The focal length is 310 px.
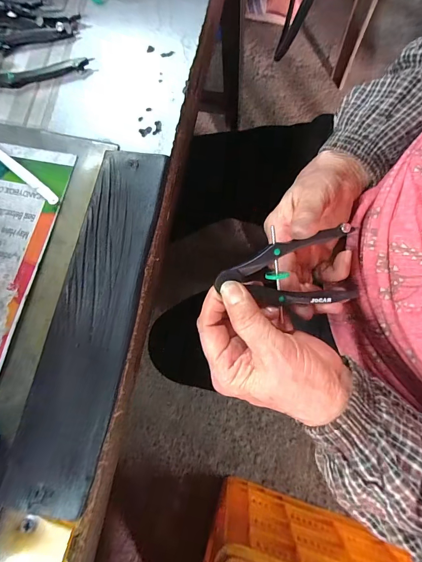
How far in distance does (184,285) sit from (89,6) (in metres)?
0.66

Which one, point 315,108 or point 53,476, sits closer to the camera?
point 53,476

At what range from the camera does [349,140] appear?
0.27 meters

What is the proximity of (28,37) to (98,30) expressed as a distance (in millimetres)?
63

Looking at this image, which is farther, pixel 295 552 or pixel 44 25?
pixel 295 552

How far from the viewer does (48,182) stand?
0.23m

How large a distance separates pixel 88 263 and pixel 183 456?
735mm

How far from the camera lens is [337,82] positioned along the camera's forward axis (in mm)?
942

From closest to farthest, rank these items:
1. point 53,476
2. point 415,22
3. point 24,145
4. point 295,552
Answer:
point 53,476, point 24,145, point 295,552, point 415,22

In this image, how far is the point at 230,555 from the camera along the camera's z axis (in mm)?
530

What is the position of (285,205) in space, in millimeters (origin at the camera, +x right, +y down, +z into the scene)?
(64, -66, 259)

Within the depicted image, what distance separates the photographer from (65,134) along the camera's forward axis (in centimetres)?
24.4

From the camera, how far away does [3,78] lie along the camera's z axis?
257 millimetres

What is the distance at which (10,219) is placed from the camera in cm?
23.2

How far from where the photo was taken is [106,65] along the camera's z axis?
0.856ft

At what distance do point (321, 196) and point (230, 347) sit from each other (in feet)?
0.45

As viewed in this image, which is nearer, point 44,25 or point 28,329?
point 28,329

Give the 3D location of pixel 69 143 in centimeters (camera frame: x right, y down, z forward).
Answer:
(-11.2, -11.0, 24.1)

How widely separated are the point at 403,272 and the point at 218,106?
2.183 feet

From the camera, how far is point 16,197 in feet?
0.77

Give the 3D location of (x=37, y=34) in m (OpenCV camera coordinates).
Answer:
(-0.154, -0.222, 0.263)

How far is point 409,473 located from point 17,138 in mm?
362

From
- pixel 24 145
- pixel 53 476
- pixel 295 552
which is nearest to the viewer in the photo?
pixel 53 476
